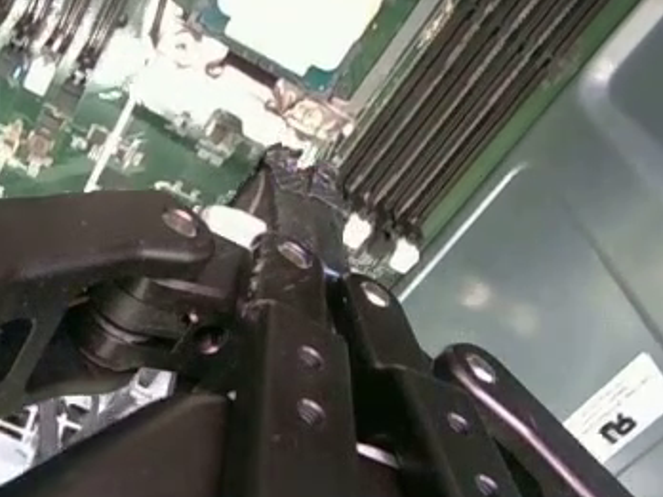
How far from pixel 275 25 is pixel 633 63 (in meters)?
0.109

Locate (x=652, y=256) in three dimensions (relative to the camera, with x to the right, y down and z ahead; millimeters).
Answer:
(78, 2, 196)

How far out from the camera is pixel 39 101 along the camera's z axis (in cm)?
24.0

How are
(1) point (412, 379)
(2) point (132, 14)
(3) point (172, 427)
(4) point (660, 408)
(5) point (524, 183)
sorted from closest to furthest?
(3) point (172, 427), (1) point (412, 379), (4) point (660, 408), (2) point (132, 14), (5) point (524, 183)

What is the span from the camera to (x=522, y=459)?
0.110 meters

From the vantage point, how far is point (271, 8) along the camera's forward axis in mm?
222

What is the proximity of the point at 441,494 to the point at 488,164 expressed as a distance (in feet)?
0.648

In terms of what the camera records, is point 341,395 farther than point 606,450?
No

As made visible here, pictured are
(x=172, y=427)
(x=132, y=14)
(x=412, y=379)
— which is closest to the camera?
(x=172, y=427)

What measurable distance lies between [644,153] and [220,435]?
17.3cm

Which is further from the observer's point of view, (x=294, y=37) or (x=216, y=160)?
(x=216, y=160)

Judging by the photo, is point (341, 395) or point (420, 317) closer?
point (341, 395)

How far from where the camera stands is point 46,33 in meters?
0.223

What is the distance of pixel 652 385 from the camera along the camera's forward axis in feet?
0.585

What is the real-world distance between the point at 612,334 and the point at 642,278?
15mm

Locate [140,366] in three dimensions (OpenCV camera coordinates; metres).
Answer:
(-0.028, 0.017, 0.108)

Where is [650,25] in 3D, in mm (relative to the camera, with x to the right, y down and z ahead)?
(96, -68, 241)

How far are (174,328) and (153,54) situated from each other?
0.147 meters

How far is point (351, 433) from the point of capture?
8.4 centimetres

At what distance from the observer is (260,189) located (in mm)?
156

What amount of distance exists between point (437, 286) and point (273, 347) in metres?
0.188

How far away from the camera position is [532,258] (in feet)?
0.774

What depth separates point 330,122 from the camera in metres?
0.249
